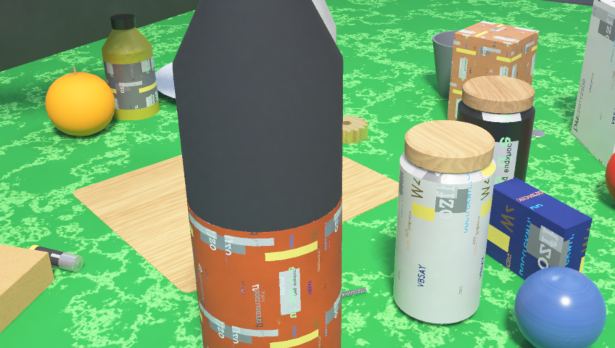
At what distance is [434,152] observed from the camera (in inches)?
18.07

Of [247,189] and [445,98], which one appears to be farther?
[445,98]

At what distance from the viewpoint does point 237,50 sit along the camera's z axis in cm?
31.8

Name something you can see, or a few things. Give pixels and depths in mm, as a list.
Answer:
- ball (560, 309): 458 mm
- battery (62, 259): 587 mm

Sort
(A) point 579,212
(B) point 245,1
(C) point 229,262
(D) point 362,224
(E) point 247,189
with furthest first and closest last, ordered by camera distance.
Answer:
(D) point 362,224, (A) point 579,212, (C) point 229,262, (E) point 247,189, (B) point 245,1

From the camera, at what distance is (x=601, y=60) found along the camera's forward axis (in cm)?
74.7

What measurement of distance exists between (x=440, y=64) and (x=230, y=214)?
0.634 m

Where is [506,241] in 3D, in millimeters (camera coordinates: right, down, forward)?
(167, 57, 577)

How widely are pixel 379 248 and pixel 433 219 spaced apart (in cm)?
14.7

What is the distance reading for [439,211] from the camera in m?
0.472

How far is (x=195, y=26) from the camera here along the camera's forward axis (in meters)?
0.332

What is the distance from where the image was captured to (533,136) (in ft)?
2.701

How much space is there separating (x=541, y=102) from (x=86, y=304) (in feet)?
2.125

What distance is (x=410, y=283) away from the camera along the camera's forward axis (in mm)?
510

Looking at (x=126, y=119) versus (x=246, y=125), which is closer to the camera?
(x=246, y=125)

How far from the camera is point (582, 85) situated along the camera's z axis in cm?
79.4

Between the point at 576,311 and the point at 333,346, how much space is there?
168mm

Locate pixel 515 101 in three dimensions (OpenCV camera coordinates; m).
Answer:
(0.178, -0.062, 0.590)
